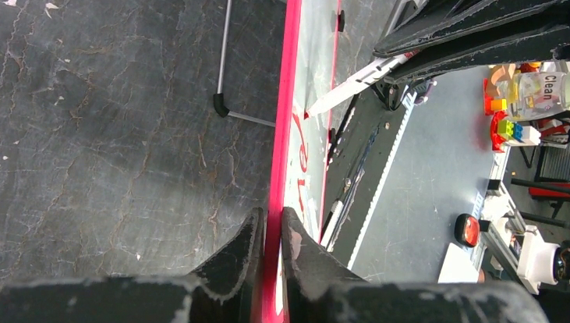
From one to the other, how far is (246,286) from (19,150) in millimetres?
268

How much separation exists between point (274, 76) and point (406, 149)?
1.002ft

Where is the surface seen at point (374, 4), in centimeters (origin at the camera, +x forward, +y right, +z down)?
(54.3, 14.1, -24.8)

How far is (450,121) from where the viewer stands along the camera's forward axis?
707mm

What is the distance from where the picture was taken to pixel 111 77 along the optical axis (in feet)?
0.963

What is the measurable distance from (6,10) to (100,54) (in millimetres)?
66

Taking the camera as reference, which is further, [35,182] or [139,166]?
[139,166]

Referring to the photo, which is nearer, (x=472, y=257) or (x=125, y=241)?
(x=125, y=241)

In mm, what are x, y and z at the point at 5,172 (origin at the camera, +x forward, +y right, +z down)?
(245, -210, 8)

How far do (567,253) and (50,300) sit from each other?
1202 millimetres

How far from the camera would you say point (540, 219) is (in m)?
1.451

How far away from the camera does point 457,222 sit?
71.6cm

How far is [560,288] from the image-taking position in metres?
0.916

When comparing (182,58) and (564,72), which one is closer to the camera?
(182,58)

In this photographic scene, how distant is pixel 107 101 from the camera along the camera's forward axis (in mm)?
291

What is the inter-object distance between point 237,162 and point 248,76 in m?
0.100

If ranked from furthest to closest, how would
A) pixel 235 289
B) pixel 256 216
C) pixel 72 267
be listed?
pixel 72 267
pixel 256 216
pixel 235 289

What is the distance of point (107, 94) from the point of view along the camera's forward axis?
11.48 inches

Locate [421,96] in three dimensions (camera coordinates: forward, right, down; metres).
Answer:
(0.626, 0.249, -0.119)

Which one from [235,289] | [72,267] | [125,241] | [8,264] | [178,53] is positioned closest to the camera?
[235,289]

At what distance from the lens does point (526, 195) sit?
3.614m

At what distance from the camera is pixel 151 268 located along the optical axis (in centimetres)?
31.5

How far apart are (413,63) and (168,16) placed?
25.0 cm
